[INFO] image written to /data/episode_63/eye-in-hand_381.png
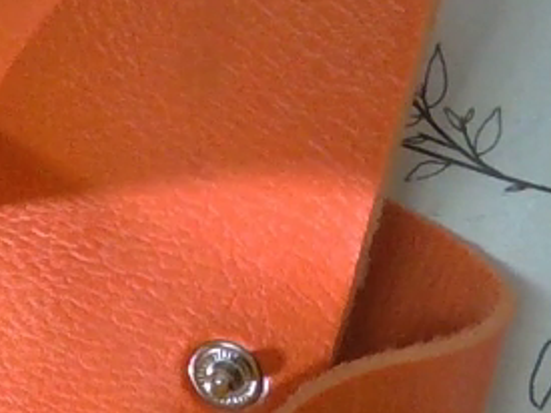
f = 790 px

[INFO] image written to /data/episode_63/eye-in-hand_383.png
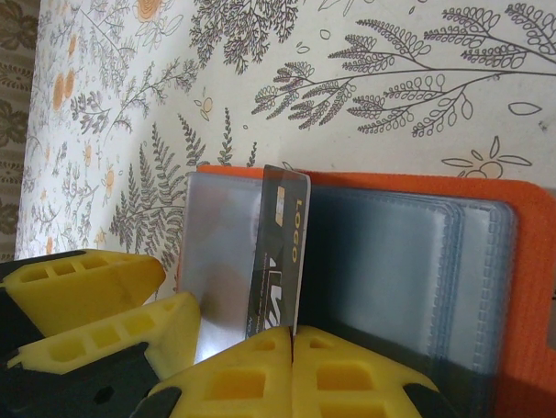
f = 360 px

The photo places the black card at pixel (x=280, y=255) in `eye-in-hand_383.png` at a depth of 105 mm.
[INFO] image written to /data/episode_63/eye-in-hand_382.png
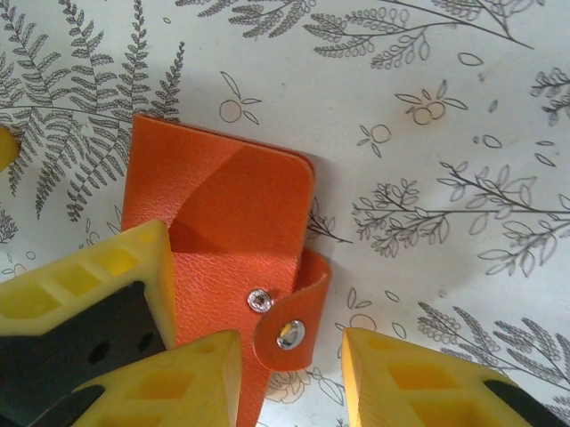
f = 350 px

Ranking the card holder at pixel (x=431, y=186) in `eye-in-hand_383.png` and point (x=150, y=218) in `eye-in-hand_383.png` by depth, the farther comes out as point (x=150, y=218) in `eye-in-hand_383.png`.
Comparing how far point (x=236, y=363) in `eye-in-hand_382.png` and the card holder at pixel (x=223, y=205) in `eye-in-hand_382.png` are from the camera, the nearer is point (x=236, y=363) in `eye-in-hand_382.png`.
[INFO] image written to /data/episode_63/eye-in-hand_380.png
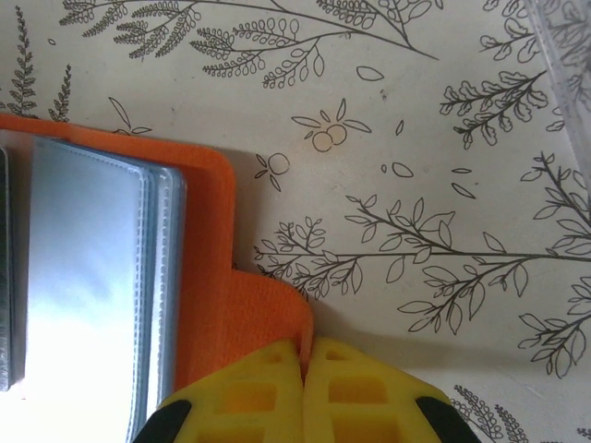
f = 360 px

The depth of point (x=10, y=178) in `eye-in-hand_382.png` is 166 mm.
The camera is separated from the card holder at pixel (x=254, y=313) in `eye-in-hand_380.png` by 97 mm.
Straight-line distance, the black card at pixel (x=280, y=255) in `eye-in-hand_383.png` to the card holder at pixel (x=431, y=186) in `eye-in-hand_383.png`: 45 mm.
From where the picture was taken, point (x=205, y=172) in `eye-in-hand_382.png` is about 118 mm away.
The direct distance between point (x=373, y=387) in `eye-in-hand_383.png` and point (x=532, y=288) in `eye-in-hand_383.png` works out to 37 mm.
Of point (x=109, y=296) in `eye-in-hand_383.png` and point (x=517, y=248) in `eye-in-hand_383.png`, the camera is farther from point (x=109, y=296) in `eye-in-hand_383.png`.
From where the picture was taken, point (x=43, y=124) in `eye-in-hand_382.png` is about 153 mm away.
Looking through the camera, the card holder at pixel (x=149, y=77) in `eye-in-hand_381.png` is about 85 mm away.
